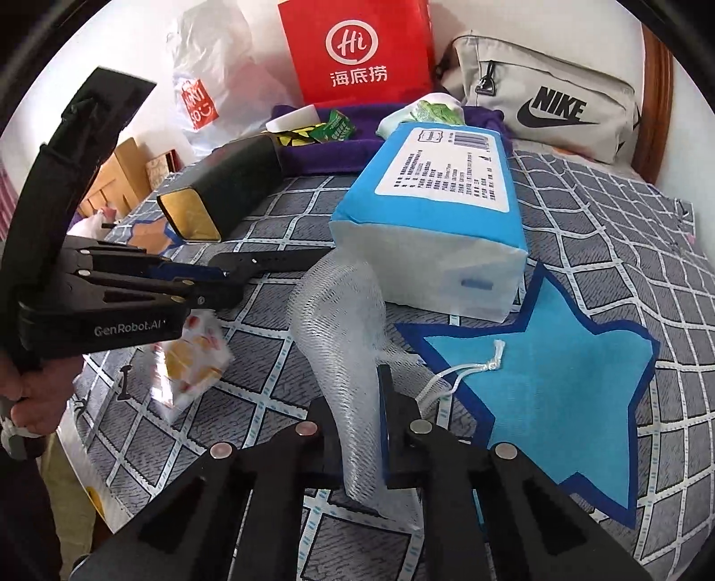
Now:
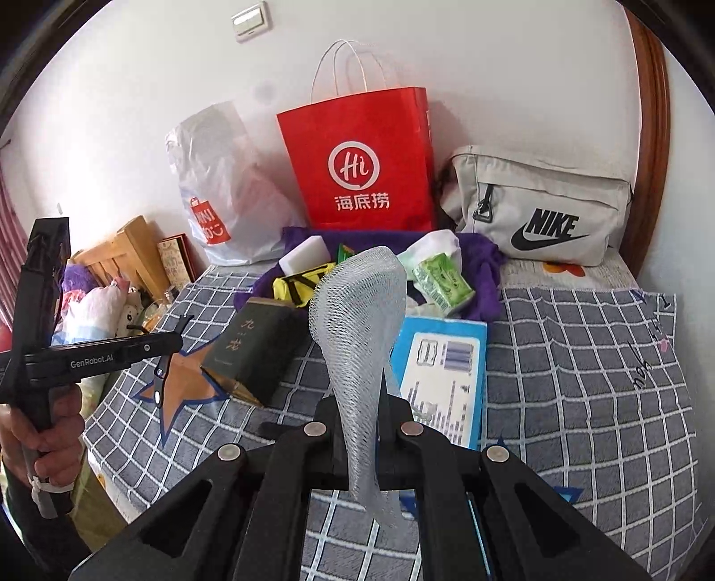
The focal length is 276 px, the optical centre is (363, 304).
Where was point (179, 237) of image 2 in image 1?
[168, 153]
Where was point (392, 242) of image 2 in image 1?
[388, 110]
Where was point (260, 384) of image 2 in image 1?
[223, 206]
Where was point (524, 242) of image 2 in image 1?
[531, 118]
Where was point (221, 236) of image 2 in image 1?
[209, 116]
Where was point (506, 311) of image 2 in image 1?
[519, 163]
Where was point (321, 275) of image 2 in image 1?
[309, 132]
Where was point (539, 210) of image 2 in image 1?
[544, 88]
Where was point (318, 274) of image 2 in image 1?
[307, 131]
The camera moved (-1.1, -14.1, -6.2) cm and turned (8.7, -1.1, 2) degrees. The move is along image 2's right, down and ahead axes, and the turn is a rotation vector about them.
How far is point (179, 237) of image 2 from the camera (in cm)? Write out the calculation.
Same point in image 1: (168, 153)
Lens distortion: too large to triangulate
Depth by eye ≈ 76.4 cm
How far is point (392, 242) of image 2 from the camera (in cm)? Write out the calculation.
Same point in image 1: (388, 110)
Lens distortion: too large to triangulate
Depth by eye ≈ 46.5 cm
